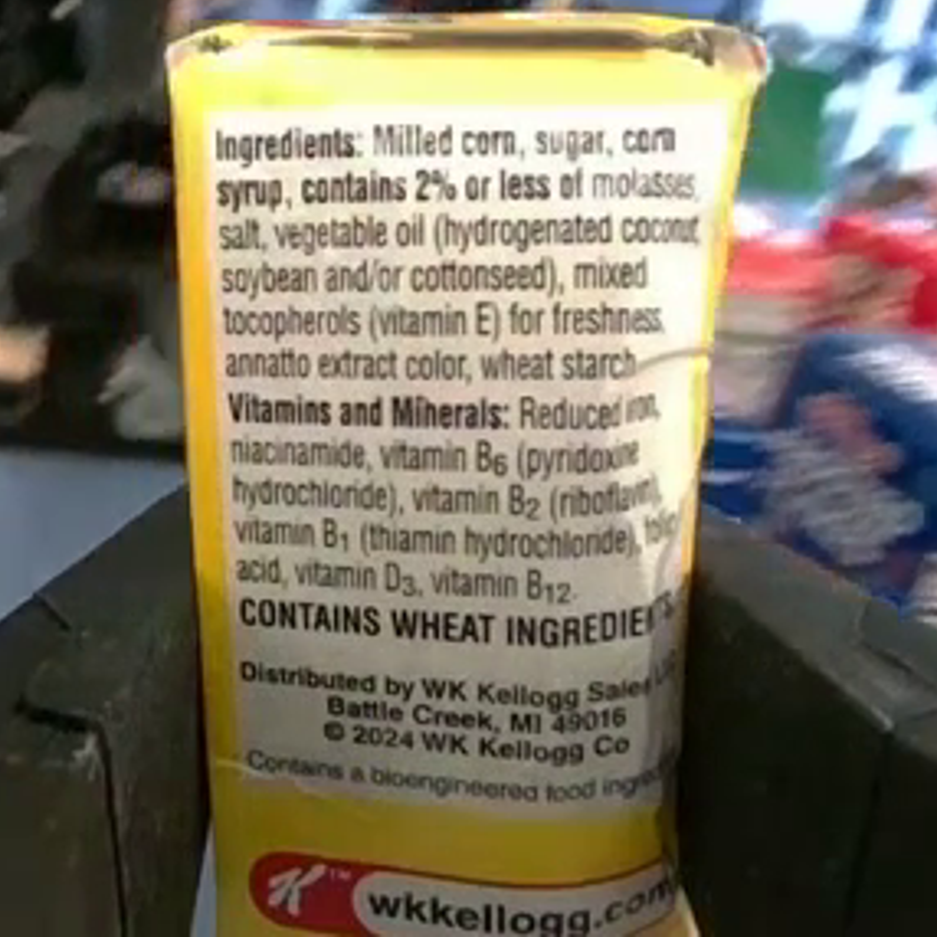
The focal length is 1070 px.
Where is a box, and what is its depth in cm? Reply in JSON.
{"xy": [427, 738], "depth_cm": 7.5}
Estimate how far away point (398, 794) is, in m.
0.076
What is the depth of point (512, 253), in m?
0.070
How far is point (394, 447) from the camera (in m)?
0.073
